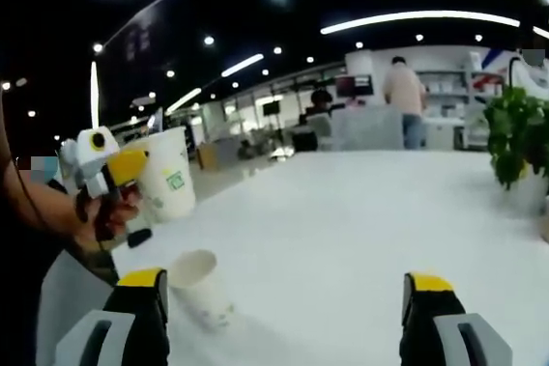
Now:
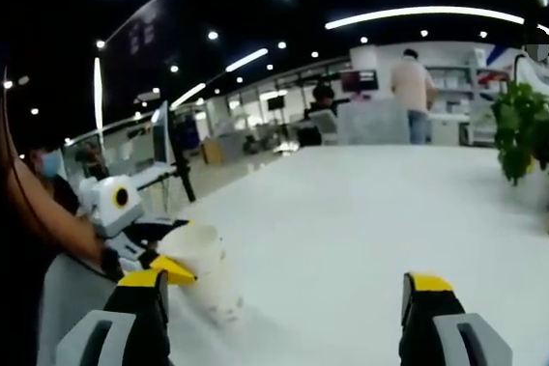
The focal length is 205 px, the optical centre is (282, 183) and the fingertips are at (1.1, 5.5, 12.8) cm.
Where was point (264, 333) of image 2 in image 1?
[259, 338]
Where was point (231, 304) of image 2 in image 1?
[223, 309]
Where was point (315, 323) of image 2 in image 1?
[308, 328]
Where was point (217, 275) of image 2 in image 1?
[210, 282]
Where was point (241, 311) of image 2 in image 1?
[233, 316]
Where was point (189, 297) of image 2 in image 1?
[183, 302]
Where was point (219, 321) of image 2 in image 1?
[212, 325]
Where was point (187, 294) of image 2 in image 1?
[181, 298]
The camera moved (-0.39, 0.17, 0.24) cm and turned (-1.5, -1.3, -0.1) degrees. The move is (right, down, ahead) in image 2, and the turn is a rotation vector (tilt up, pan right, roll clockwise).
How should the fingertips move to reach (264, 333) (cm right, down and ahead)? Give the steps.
Match in image 1: (259, 338)
Lens distortion: too large to triangulate
Depth ≈ 20.6 cm
Right of the camera ≈ -2.3 cm
Down from the camera ≈ 18.9 cm
Offset = (right, down, depth) − fingertips = (-2.3, 18.9, 20.6) − (1.1, 5.5, 12.8) = (-3.4, 13.4, 7.8) cm
If I closed now, would that point be between the fingertips? no
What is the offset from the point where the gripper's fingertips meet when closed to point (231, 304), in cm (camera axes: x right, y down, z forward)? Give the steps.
Match in image 1: (223, 309)
Lens distortion: too large to triangulate
Depth ≈ 21.3 cm
Right of the camera ≈ -6.3 cm
Down from the camera ≈ 14.7 cm
Offset = (right, down, depth) − fingertips = (-6.3, 14.7, 21.3) − (1.1, 5.5, 12.8) = (-7.4, 9.2, 8.5) cm
If I closed now, would that point be between the fingertips? no
